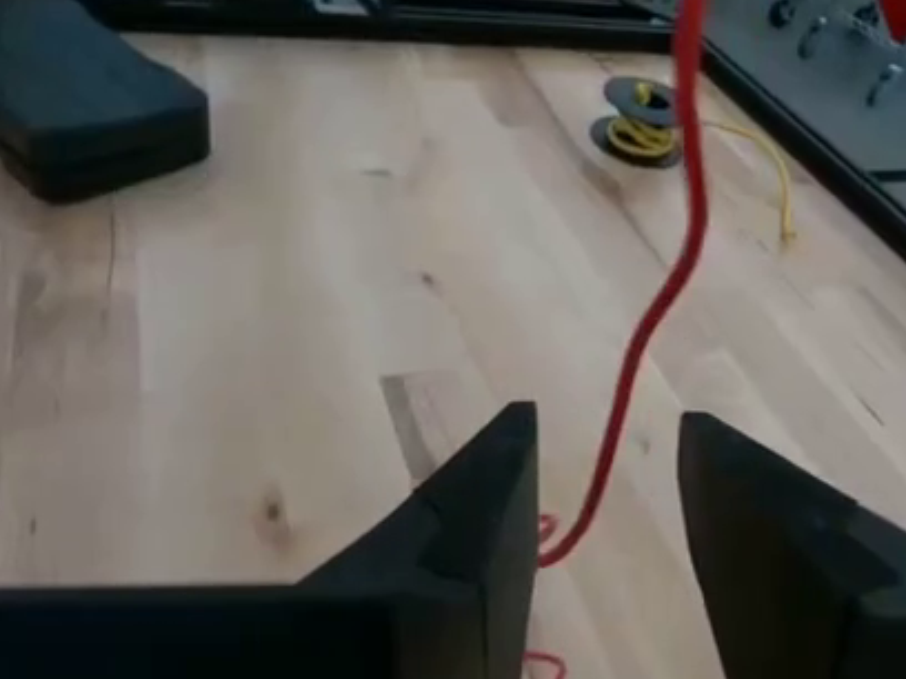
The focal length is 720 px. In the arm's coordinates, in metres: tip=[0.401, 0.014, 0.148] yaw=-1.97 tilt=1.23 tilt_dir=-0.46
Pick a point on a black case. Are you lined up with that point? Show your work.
Black case: at (43, 61)
Spot straight below the gripper: below the image
Error right in the image ≈ -0.252 m
Error up in the image ≈ 0.286 m
Image right, in the arm's axes = (cos(yaw), sin(yaw)) = (cos(-1.97), sin(-1.97)) = (-0.389, -0.921)
Image up, in the arm's axes = (-sin(yaw), cos(yaw)) = (0.921, -0.389)
Move = error right · image right + error up · image up = -0.252 · (-0.389, -0.921) + 0.286 · (0.921, -0.389) = (0.361, 0.121) m
Goal = tip + move = (0.401, 0.014) + (0.361, 0.121) = (0.762, 0.135) m
Distance to move = √(0.361² + 0.121²) = 0.381 m
Lined up (within 0.02 m)? 0.381 ≥ 0.02, so no
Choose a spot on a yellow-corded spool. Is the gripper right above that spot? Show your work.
Yellow-corded spool: at (640, 129)
Spot straight below the gripper: below the image
Error right in the image ≈ 0.076 m
Error up in the image ≈ 0.381 m
Image right, in the arm's axes = (cos(yaw), sin(yaw)) = (cos(-1.97), sin(-1.97)) = (-0.389, -0.921)
Image up, in the arm's axes = (-sin(yaw), cos(yaw)) = (0.921, -0.389)
Move = error right · image right + error up · image up = 0.076 · (-0.389, -0.921) + 0.381 · (0.921, -0.389) = (0.321, -0.218) m
Goal = tip + move = (0.401, 0.014) + (0.321, -0.218) = (0.722, -0.204) m
Distance to move = √(0.321² + (-0.218)²) = 0.388 m
Lined up (within 0.02 m)? 0.388 ≥ 0.02, so no
